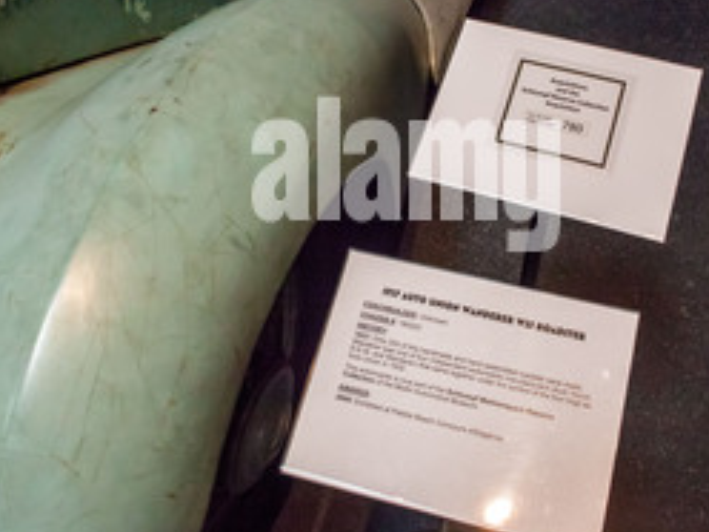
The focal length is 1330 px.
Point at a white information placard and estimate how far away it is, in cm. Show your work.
Location: (467, 401)
Endpoints: (315, 361), (618, 439)
Size in the image = sqrt((618 - 315)**2 + (439 - 361)**2) = 313 px
Actual size ~ 29.7 cm
Distance from the camera = focal length * actual size / size in the image = 1330 * 29.7 / 313 = 126.2 cm
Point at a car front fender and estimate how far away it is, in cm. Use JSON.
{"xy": [115, 310], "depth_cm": 120.4}
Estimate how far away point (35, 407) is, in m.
1.178
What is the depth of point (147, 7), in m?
1.680
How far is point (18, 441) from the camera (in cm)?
117.4
